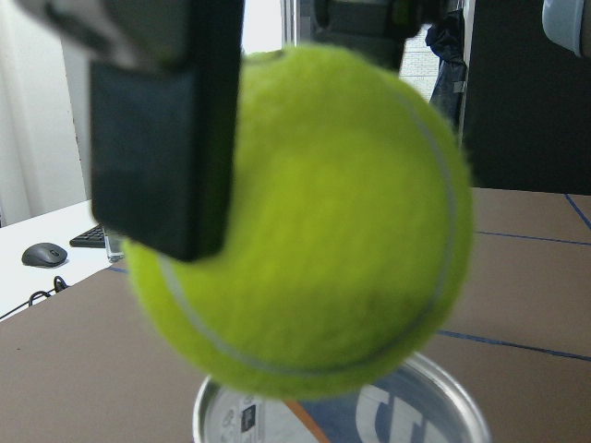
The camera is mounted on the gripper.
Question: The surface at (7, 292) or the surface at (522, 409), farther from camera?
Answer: The surface at (7, 292)

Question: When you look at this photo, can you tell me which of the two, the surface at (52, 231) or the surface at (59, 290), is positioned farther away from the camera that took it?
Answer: The surface at (52, 231)

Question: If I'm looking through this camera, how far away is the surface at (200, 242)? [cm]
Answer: 7.3 cm

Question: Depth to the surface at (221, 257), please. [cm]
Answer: 7.8 cm

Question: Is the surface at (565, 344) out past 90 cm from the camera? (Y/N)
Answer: N

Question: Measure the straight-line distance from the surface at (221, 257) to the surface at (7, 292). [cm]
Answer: 95.8 cm

